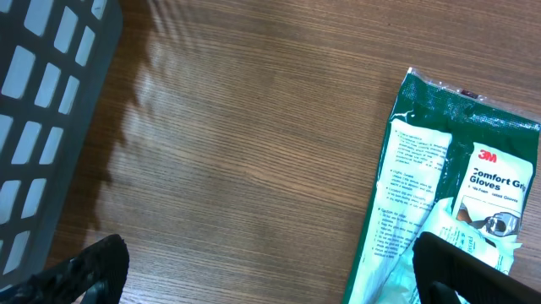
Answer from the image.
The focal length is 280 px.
### How much space is there between your fingertips and the green glove package located at (459, 156), in centimeters?
21.3cm

### How much space is there between your fingertips and the grey plastic basket located at (59, 33), in centimeters?
18.0cm

